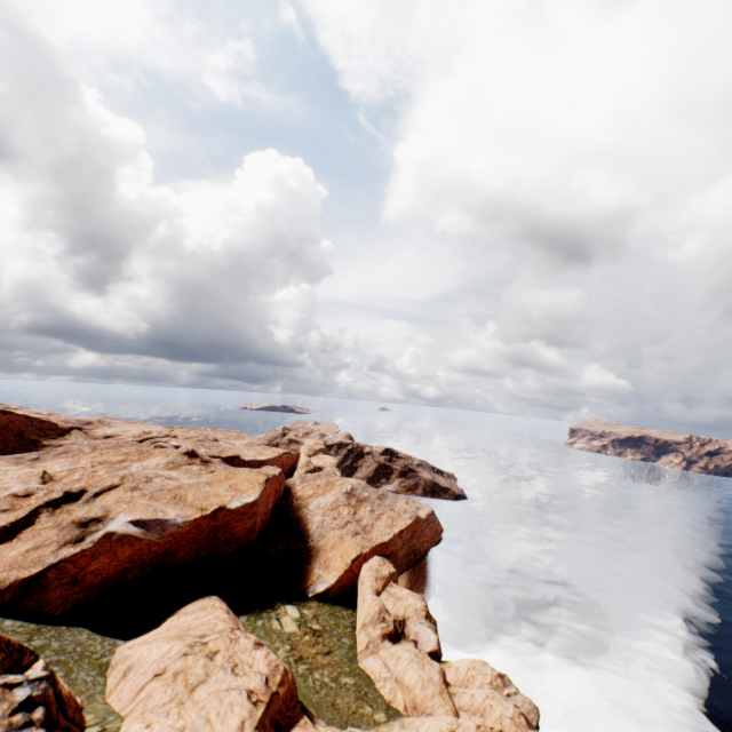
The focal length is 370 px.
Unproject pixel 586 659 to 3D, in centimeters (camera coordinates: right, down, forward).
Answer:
(2203, 2936, 3662)

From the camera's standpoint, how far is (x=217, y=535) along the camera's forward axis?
132 feet

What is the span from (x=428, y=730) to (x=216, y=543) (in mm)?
30198

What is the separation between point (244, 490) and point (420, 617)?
2408 cm

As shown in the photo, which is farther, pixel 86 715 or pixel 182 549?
pixel 182 549

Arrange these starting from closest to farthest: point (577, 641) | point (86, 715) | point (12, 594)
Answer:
point (86, 715)
point (12, 594)
point (577, 641)

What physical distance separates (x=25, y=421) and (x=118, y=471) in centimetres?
3415

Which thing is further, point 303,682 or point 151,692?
point 303,682

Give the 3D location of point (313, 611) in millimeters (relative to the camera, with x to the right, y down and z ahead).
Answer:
(-5261, 24802, 37000)

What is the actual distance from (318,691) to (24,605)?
2171 centimetres

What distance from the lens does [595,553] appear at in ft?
205

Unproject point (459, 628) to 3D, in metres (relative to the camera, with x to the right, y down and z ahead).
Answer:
(10.08, 28.37, 39.56)

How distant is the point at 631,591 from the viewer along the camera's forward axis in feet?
166

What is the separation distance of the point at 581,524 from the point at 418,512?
45465 mm

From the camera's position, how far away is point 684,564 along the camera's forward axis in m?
61.2

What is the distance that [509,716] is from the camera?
25.7 metres

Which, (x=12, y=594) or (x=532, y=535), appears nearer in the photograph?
(x=12, y=594)

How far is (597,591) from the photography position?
49875 mm

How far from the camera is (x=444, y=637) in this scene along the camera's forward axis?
3791cm

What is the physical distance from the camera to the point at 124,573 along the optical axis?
31.0m

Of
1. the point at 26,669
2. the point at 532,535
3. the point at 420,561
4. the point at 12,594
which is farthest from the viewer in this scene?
the point at 532,535

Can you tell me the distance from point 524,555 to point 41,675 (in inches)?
2403

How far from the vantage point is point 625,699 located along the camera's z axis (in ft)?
105
